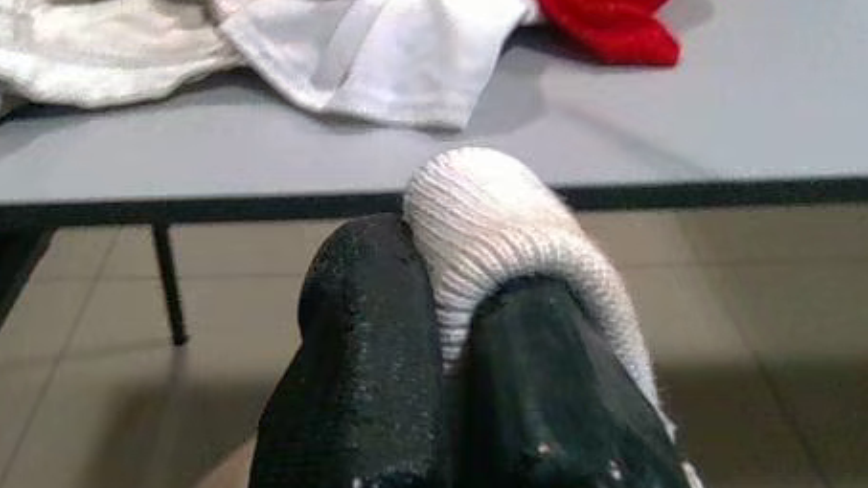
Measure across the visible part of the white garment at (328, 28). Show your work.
Physical size ≈ 15.1 cm
Edge pixels: (227, 21), (502, 42)
Size in the image = √((502 − 227)² + (42 − 21)²) = 276 px
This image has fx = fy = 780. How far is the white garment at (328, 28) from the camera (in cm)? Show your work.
Distance = focal length × physical size / size in the image = 780 × 15.1 / 276 = 42.7 cm
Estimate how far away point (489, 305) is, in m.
0.072
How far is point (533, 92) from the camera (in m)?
0.409
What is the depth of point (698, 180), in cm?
33.6
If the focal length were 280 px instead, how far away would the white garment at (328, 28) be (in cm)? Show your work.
Distance = focal length × physical size / size in the image = 280 × 15.1 / 276 = 15.3 cm
